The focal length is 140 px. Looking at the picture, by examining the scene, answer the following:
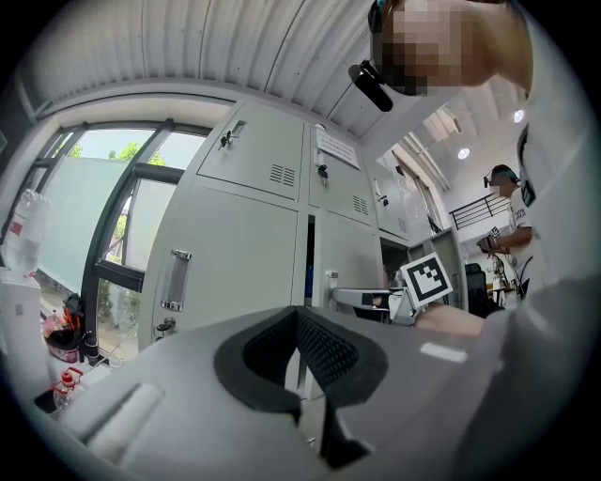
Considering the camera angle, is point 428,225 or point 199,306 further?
point 428,225

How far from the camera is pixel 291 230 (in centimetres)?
33.3

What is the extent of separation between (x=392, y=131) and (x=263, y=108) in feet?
4.898

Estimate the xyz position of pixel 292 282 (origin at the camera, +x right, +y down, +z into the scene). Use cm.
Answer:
(-1.2, 9.6, 29.8)

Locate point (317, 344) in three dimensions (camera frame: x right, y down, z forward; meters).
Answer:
(0.012, 0.064, 0.073)

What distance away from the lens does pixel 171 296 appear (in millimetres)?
194

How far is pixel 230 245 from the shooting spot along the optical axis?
0.877 feet

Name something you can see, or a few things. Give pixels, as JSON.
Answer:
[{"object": "window", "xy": [85, 217]}]

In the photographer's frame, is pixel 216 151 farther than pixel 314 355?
Yes

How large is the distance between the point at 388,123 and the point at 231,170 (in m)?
1.768

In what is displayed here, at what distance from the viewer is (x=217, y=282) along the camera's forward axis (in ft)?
0.779

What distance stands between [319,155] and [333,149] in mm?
108

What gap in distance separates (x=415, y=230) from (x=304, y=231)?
0.758m

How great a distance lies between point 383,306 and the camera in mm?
194

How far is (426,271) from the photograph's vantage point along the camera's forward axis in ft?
0.539

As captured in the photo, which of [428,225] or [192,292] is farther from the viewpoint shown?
[428,225]

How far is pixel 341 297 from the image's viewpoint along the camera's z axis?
23.8 cm

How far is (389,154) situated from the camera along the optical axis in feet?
7.553
